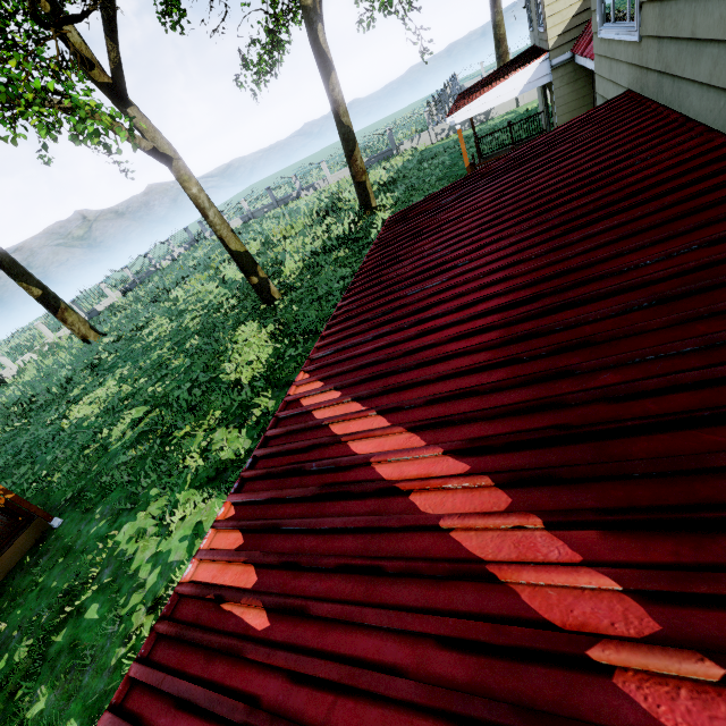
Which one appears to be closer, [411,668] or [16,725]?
[411,668]

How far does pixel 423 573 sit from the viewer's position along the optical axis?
4.33 feet

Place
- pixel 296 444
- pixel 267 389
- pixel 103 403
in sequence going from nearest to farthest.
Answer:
pixel 296 444, pixel 267 389, pixel 103 403

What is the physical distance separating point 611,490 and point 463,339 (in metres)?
1.24

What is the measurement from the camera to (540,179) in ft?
11.8

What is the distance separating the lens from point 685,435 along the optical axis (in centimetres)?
121

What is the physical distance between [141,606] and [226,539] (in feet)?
19.0

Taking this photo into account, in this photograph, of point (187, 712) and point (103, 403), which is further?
point (103, 403)

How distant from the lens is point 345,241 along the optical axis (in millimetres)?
17172

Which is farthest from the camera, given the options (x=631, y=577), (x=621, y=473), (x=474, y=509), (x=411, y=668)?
(x=474, y=509)

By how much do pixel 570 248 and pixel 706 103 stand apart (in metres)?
1.50

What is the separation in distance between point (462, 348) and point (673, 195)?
160 cm

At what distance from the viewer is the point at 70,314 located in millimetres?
22078

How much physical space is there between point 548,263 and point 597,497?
5.47 ft

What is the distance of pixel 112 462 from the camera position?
1035 cm

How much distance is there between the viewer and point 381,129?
5669cm

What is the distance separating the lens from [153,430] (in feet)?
35.4

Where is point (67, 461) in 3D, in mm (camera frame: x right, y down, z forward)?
(-9527, 3164, 11703)

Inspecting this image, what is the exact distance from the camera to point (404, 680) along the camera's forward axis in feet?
3.65

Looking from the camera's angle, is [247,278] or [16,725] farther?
[247,278]

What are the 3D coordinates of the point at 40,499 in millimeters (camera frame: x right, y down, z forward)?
(-9300, 3939, 10461)

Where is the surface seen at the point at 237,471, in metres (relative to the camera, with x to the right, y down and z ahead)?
(-2.59, 2.24, 7.50)

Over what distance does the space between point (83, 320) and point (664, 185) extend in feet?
92.4
